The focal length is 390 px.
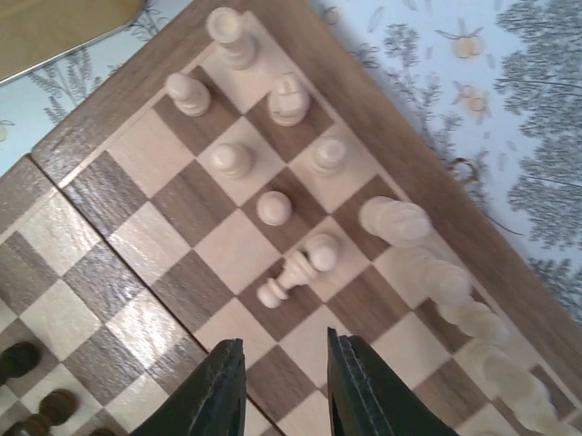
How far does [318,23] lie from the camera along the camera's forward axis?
177 mm

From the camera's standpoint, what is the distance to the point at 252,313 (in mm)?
187

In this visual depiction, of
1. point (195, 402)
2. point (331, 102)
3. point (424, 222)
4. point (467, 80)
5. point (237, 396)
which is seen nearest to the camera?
point (195, 402)

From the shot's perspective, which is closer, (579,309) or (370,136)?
(370,136)

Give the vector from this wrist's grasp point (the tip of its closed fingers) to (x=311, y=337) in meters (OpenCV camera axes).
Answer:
(0.009, 0.023, 0.093)

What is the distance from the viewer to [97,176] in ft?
0.597

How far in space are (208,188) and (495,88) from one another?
156 mm

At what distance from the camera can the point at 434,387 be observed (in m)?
0.190

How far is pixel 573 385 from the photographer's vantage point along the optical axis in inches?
7.51

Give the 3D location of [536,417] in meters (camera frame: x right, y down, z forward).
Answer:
(0.114, 0.093, 0.180)

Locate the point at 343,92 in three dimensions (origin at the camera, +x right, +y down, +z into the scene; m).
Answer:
(0.024, -0.058, 0.180)

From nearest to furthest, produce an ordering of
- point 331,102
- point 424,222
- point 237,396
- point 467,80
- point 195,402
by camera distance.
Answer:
point 195,402 < point 237,396 < point 424,222 < point 331,102 < point 467,80

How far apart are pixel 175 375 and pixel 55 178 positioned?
0.364 feet

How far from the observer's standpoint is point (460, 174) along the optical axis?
20.7cm

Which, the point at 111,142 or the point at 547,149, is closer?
the point at 111,142

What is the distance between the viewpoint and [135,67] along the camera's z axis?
17.9 centimetres

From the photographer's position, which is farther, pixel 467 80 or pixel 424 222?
pixel 467 80

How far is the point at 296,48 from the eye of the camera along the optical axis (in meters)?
0.178

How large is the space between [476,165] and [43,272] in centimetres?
22.5

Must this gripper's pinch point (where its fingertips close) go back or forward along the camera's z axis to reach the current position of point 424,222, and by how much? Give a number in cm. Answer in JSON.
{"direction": "forward", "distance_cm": 3.6}

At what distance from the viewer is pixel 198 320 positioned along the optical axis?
187mm

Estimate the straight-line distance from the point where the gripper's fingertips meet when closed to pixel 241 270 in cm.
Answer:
9.5

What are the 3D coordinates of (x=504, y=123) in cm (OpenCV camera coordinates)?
(11.2, -5.0, 20.5)

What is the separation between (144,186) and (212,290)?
0.059m

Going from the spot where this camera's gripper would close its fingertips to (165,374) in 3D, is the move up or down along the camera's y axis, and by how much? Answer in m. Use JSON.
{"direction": "down", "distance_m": 0.042}

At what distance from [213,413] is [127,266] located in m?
0.140

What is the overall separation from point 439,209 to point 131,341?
161mm
